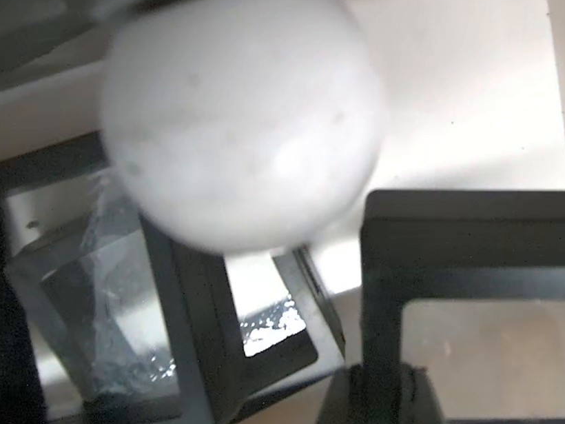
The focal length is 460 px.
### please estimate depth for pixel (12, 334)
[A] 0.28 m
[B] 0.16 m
[B]

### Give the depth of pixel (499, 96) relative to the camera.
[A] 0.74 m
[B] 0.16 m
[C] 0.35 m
[B]

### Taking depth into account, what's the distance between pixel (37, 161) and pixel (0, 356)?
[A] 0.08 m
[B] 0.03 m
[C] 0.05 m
[C]

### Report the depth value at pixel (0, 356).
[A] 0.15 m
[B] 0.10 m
[A]

